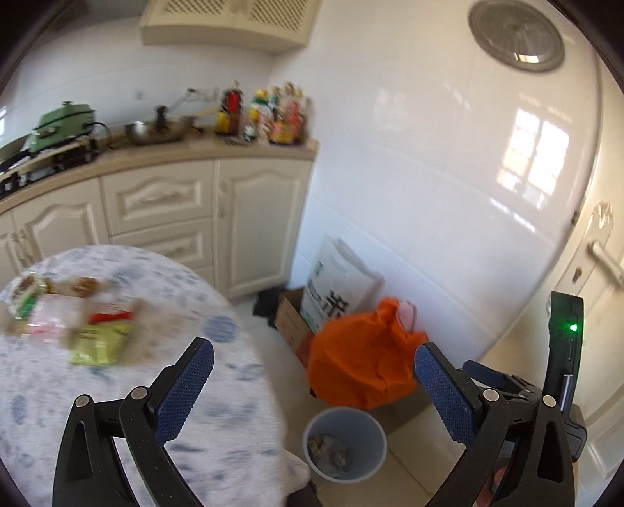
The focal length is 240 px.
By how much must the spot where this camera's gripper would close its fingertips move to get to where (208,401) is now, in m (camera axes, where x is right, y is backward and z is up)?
(-0.096, -0.058, -0.083)

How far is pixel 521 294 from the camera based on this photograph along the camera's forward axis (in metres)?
0.457

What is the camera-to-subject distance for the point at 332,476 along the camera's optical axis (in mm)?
610

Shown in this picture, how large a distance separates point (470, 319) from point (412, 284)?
221mm

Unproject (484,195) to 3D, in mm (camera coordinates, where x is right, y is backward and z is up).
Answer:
(435, -492, 197)

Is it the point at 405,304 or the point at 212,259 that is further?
the point at 212,259

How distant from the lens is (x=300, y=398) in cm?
90.5

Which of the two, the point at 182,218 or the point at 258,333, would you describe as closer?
the point at 182,218

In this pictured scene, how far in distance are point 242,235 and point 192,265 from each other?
24.5 cm

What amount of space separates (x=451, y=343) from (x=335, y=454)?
541 mm

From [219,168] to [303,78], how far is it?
618mm

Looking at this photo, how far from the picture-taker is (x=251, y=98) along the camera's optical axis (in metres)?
1.089

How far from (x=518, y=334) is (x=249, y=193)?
99.3 centimetres

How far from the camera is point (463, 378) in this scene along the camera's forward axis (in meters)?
0.074

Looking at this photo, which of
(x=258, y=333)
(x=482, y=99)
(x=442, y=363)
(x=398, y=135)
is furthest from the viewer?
(x=258, y=333)

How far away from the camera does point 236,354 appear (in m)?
0.238

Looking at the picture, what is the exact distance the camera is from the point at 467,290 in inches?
23.26

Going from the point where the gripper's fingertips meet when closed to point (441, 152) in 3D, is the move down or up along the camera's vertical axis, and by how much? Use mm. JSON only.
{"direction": "up", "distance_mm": 369}

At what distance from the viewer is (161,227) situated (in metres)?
0.736

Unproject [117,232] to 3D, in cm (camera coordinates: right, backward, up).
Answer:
(-66.6, -63.0, 13.9)

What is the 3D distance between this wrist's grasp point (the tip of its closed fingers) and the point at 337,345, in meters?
0.595

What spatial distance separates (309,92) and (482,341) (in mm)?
1153

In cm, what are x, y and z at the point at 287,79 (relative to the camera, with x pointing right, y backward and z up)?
(-13.0, -95.1, 98.2)

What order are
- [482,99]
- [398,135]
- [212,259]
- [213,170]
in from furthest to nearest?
1. [212,259]
2. [213,170]
3. [398,135]
4. [482,99]

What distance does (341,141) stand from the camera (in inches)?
32.24

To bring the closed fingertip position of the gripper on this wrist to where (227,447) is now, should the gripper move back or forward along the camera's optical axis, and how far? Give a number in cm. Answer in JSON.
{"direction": "forward", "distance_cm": 2.8}

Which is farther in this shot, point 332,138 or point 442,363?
point 332,138
